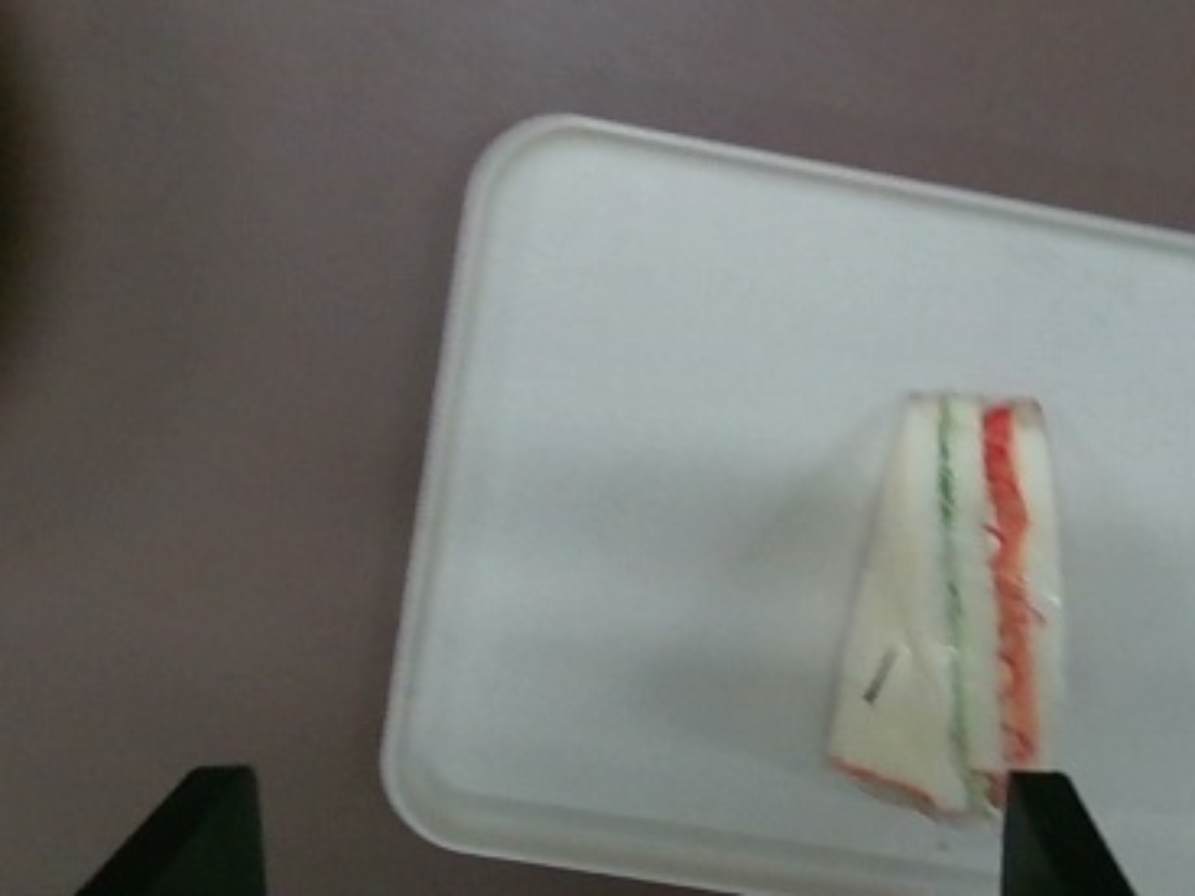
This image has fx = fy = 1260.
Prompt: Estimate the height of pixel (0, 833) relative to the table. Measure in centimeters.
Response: about 0.0 cm

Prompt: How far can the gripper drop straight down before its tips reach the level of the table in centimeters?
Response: about 28.5 cm

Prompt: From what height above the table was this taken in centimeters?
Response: about 43.9 cm

